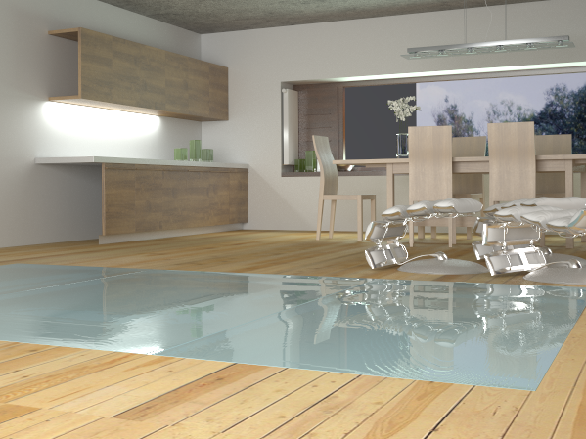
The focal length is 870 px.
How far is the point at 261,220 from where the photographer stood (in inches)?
416

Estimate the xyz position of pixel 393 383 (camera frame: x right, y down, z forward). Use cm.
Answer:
(26, 42, 229)

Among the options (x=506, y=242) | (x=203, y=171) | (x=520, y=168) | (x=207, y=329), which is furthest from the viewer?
(x=203, y=171)

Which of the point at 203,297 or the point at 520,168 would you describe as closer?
the point at 203,297

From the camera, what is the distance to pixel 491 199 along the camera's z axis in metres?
7.19

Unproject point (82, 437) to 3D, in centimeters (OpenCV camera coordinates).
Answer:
(-43, 45, 176)

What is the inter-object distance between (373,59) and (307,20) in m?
0.88

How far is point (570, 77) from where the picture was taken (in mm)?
9618

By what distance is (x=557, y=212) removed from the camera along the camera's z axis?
16.0ft

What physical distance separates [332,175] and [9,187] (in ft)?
10.2

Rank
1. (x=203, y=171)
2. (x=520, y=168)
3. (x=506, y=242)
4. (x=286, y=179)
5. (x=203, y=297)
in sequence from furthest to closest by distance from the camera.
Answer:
(x=286, y=179)
(x=203, y=171)
(x=520, y=168)
(x=506, y=242)
(x=203, y=297)

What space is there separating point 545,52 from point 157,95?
4091 mm

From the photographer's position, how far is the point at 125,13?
918 cm

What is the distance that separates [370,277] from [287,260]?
1.21m

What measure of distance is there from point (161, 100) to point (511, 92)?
12.7 ft

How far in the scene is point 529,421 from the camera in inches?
76.4

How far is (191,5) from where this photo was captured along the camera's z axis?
905 centimetres

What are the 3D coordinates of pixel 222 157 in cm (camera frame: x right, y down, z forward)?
(-88, -77, 1073)

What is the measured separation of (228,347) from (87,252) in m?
4.30

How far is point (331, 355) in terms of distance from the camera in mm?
2657

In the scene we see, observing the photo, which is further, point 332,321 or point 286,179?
point 286,179

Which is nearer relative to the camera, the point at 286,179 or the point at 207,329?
the point at 207,329

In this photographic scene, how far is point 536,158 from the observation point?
23.6ft
